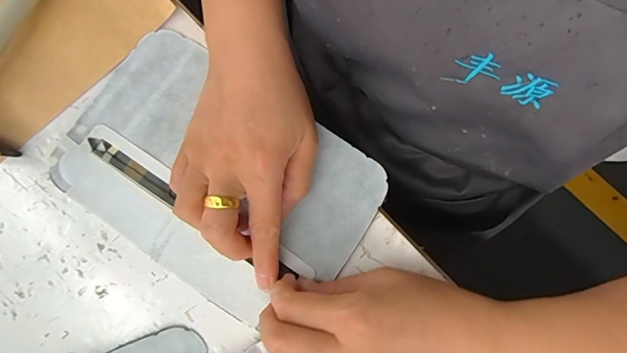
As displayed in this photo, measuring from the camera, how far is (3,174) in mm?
269

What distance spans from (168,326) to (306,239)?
0.330 feet

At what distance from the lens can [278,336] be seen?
20.6 cm

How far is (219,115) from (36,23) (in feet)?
0.53

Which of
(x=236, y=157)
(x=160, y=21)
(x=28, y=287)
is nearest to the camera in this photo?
(x=236, y=157)

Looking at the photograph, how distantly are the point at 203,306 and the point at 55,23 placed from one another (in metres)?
0.22

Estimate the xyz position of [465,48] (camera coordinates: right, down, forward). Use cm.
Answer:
(5.9, -5.0, 15.9)

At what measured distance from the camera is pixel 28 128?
27.3cm

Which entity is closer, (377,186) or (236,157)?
(236,157)

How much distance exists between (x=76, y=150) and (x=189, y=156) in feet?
0.29

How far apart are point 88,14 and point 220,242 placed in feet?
0.66

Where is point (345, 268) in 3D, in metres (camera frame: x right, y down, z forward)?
(0.021, 0.059, 0.258)

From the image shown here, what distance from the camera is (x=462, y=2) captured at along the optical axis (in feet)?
0.49

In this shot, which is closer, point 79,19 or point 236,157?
point 236,157

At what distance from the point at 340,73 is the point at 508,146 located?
6.90 inches

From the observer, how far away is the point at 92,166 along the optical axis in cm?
26.7

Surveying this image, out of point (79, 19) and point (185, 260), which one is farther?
point (79, 19)

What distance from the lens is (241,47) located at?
9.33 inches

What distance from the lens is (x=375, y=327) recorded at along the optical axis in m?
0.20

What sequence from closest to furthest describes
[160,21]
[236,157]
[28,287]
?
[236,157] → [28,287] → [160,21]

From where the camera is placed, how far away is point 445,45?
0.540 feet

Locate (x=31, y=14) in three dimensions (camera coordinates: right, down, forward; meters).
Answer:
(-0.194, -0.112, 0.280)

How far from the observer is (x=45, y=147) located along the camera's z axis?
27.2 cm
